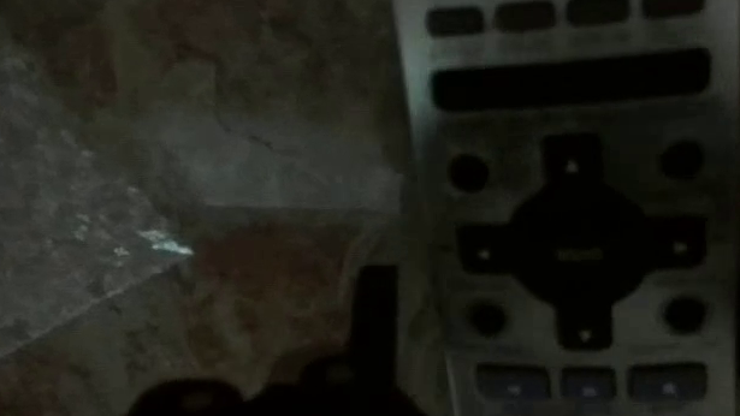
Tell me how far into the scene point (94, 308) sits, measured from the camera.
A. 6 inches B. 8 inches
Answer:
B
which of point (682, 348) and point (418, 206) does the camera see from farther away
A. point (418, 206) B. point (682, 348)
Answer:
A
which is nearer, point (171, 346) or the grey remote control located at (570, 41)
A. the grey remote control located at (570, 41) B. point (171, 346)
Answer:
A
